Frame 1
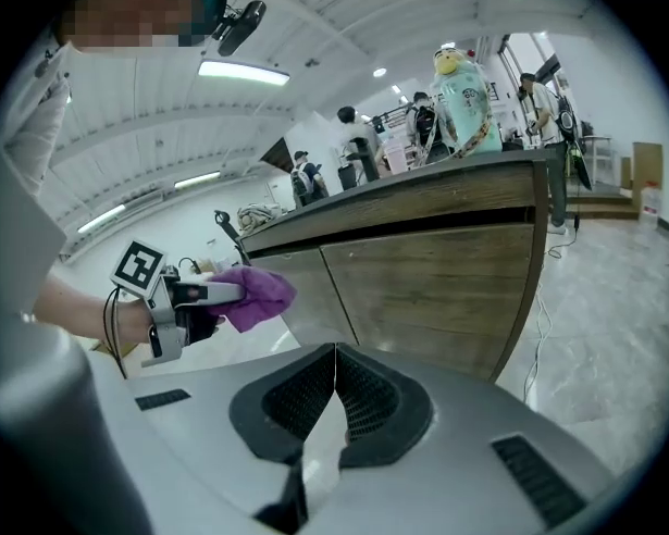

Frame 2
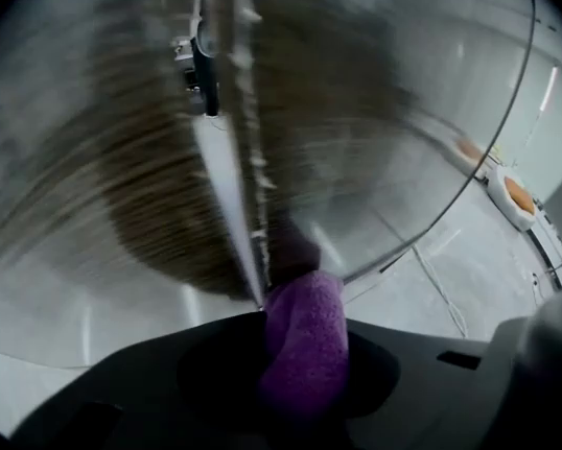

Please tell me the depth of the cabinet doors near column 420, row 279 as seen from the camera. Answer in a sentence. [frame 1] The z-distance from the camera to the cabinet doors near column 420, row 279 is 0.262 m.
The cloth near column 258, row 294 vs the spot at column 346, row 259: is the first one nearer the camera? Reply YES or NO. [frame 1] YES
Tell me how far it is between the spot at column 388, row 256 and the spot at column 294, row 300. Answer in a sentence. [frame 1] distance from the spot at column 388, row 256 to the spot at column 294, row 300 is roughly 0.386 m
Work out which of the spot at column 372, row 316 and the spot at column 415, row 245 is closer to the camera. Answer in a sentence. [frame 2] When the spot at column 372, row 316 and the spot at column 415, row 245 are compared by distance to the camera, the closer is the spot at column 372, row 316.
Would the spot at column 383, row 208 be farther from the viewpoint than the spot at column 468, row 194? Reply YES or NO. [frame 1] YES
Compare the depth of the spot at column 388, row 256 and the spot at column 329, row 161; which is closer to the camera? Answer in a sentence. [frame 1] The spot at column 388, row 256 and the spot at column 329, row 161 differ in depth, and the closer of them is the spot at column 388, row 256.
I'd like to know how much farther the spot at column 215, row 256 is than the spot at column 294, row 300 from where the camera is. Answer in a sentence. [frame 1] The difference in camera distance, the spot at column 215, row 256 minus the spot at column 294, row 300, is 3.708 m.
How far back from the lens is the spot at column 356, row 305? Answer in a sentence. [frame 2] The spot at column 356, row 305 has a depth from the camera of 0.375 m.
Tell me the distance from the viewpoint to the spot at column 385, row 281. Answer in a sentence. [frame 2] Along the camera's viewing axis, the spot at column 385, row 281 is 0.418 m out.
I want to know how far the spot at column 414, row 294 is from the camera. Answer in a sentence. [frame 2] The image puts the spot at column 414, row 294 at a depth of 0.388 m.
